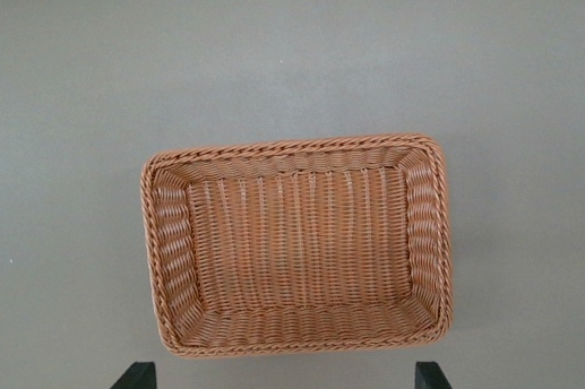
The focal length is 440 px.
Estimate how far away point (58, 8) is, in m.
0.534
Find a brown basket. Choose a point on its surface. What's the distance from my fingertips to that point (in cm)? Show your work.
Where the fingertips would meet: pixel (287, 371), depth ~ 16.4 cm
Brown basket: pixel (290, 245), depth ~ 55.4 cm
Ahead = object depth - fingertip depth = 55.4 - 16.4 = 39.0 cm
Right of the fingertips ~ -2.1 cm
Down from the fingertips ~ -1.2 cm
Total distance = sqrt(ahead**2 + right**2 + down**2) = sqrt(39.0**2 + (-2.1)**2 + (-1.2)**2) = 39.1 cm
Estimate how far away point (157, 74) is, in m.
0.540
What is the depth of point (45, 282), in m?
0.570
